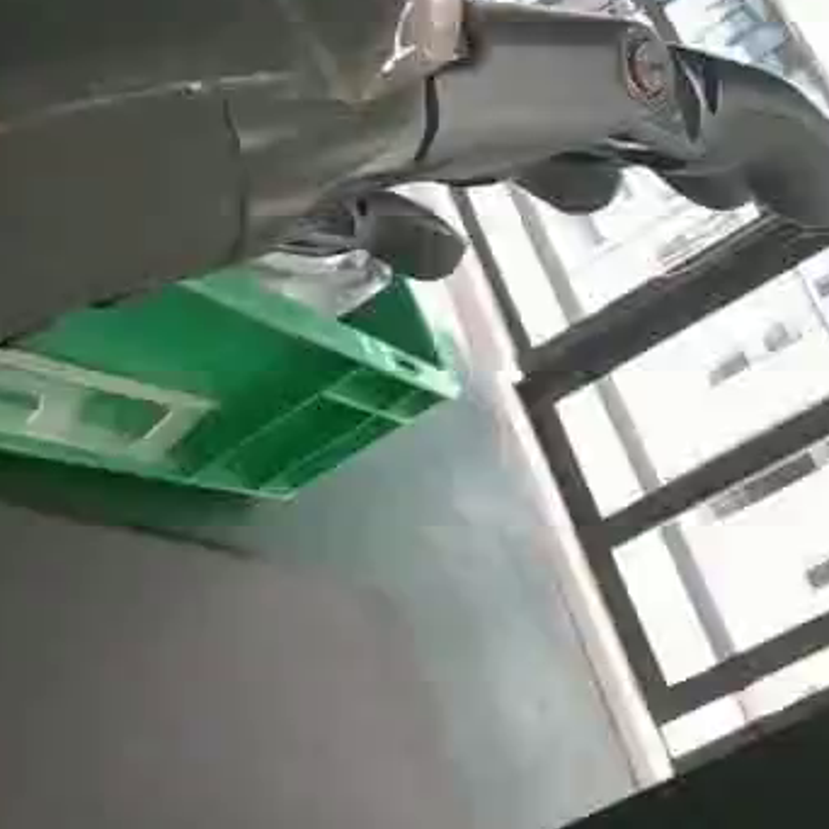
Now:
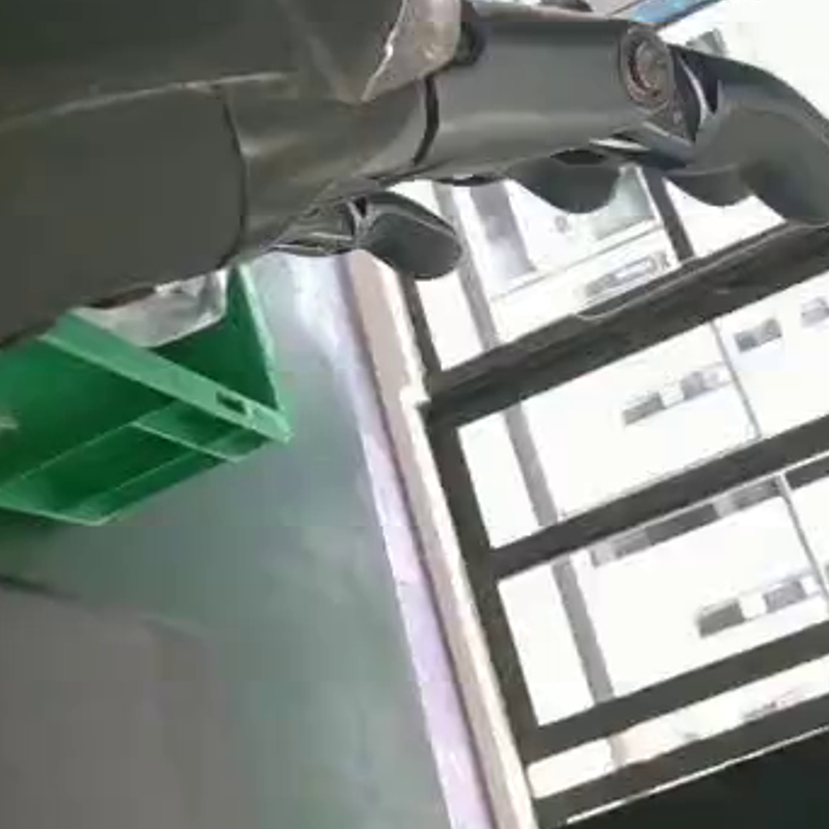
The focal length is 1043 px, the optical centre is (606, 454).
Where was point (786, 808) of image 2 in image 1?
out of view
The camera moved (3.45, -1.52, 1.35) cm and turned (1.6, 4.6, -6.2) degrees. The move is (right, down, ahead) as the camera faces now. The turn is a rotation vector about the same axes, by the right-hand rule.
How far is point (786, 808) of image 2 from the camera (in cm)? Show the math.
Match in image 1: out of view, so can't triangulate
Estimated depth ≈ 33.1 cm
